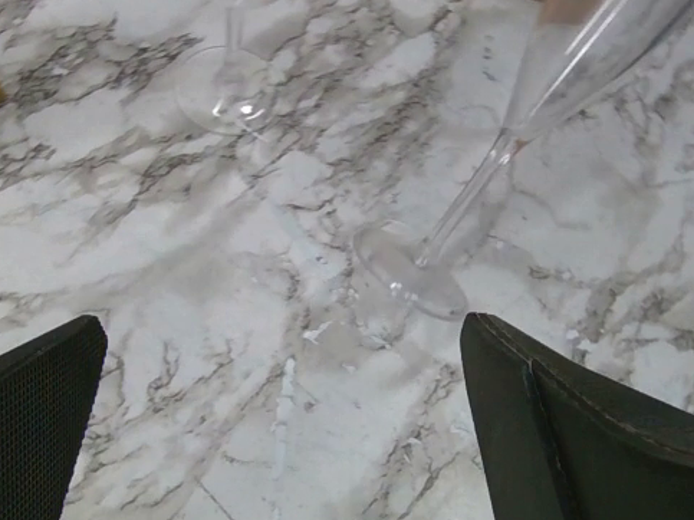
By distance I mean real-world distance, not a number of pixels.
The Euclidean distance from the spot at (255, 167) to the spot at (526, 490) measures 29.3 centimeters.
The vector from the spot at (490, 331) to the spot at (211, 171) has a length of 26.6 centimeters.
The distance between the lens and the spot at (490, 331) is 13.2 centimeters.
